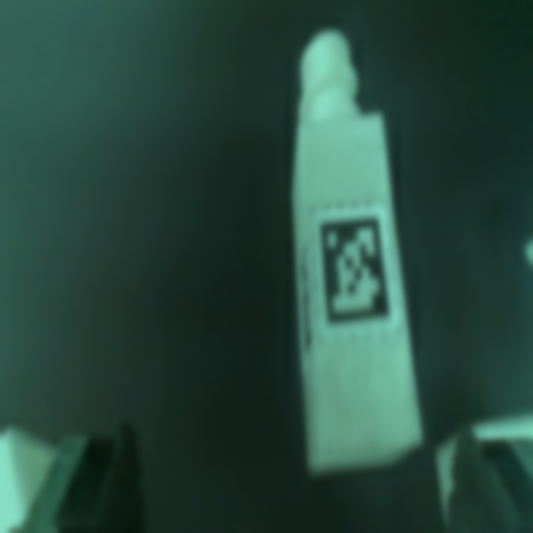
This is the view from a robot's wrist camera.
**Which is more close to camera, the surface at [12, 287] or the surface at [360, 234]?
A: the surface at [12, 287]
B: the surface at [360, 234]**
B: the surface at [360, 234]

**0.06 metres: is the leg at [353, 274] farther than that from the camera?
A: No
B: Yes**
B: Yes

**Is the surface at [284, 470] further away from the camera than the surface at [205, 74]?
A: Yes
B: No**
B: No

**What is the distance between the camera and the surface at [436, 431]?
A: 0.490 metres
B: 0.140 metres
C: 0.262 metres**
B: 0.140 metres

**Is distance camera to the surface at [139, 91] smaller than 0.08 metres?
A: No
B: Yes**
A: No

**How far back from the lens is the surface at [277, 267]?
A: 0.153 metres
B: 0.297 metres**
A: 0.153 metres

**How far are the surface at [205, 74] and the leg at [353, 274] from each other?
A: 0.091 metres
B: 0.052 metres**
A: 0.091 metres

